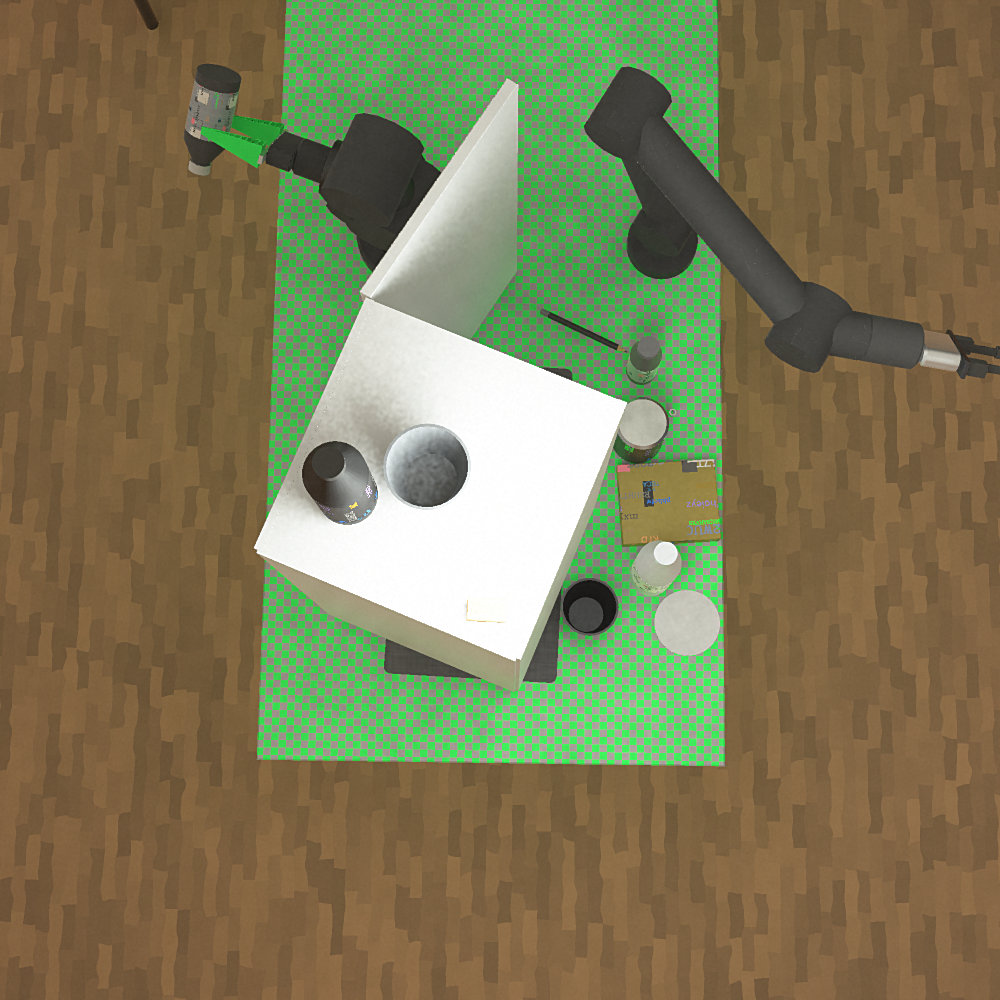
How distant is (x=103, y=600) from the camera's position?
3124 mm

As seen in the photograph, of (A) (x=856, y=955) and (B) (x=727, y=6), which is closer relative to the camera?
(A) (x=856, y=955)

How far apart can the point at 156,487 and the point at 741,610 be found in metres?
1.177

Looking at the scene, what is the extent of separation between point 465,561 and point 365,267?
0.853 metres

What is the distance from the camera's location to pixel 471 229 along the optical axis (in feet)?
6.279

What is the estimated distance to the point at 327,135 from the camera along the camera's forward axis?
239.0 cm

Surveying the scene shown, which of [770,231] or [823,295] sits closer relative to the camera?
[823,295]

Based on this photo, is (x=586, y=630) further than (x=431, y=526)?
Yes

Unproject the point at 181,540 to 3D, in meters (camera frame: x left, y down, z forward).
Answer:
(0.627, 0.080, 3.143)

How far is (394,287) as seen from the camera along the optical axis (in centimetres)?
173.7

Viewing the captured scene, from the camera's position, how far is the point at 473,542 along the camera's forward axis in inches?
64.02

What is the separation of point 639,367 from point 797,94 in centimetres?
130.9

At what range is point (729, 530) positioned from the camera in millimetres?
3138

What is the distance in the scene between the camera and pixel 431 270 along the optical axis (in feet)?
6.067

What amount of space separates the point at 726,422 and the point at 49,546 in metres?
1.360

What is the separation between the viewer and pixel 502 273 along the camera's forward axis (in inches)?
88.89

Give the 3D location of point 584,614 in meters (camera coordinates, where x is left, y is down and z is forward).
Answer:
(-0.120, 0.162, 2.263)
